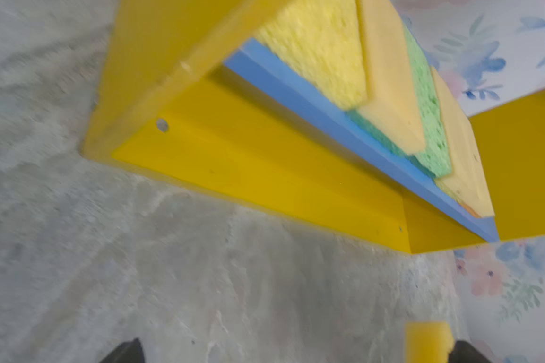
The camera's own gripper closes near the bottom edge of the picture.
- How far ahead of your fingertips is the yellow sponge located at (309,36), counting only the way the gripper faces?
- 90 mm along the approach axis.
